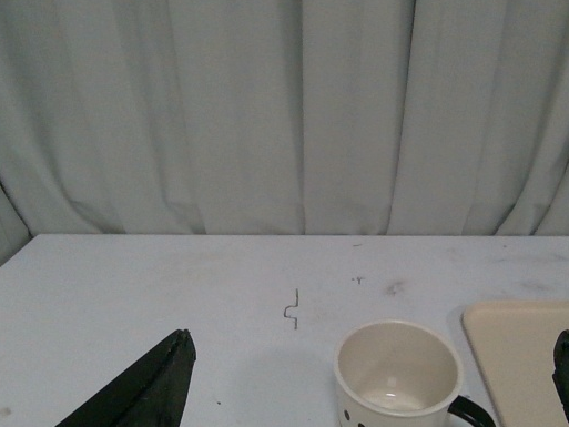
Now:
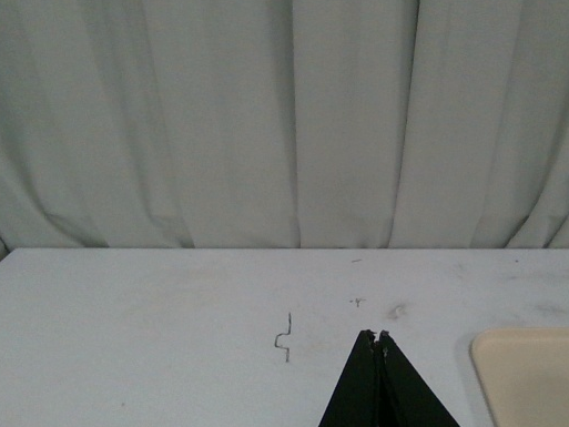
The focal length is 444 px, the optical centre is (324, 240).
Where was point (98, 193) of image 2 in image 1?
[120, 180]
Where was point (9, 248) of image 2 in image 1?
[33, 234]
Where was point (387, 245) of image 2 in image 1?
[385, 232]
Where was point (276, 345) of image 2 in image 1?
[285, 315]
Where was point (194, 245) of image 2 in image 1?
[206, 232]
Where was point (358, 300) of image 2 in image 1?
[359, 278]
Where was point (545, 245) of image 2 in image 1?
[531, 232]
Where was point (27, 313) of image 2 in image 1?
[54, 289]
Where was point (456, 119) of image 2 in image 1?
[448, 112]
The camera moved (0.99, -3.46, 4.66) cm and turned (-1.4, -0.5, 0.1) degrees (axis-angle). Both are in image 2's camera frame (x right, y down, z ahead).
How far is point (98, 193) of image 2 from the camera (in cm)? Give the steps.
Same point in image 1: (120, 180)
Lens distortion: small
Corrected for the turn = (120, 180) rotated by (1.4, 0.5, -0.1) degrees = (124, 170)
Parallax in x = 124 - 98 = 26 px
Pixels from centre = 124 - 324 = -200 px
Depth = (focal length * move right - pixels from centre * move ahead) / parallax = (444 * 0.99 - (-200) * 4.66) / 26 = (439.56 - (-932)) / 26 = 1371.56 / 26 = 52.8 cm
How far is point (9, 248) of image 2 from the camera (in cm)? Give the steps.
Same point in image 1: (33, 234)
Lens distortion: small
Corrected for the turn = (33, 234) rotated by (1.4, 0.5, -0.1) degrees = (38, 224)
Parallax in x = 38 - 9 = 29 px
Pixels from centre = 38 - 324 = -286 px
Depth = (focal length * move right - pixels from centre * move ahead) / parallax = (444 * 0.99 - (-286) * 4.66) / 29 = (439.56 - (-1332.76)) / 29 = 1772.32 / 29 = 61.1 cm
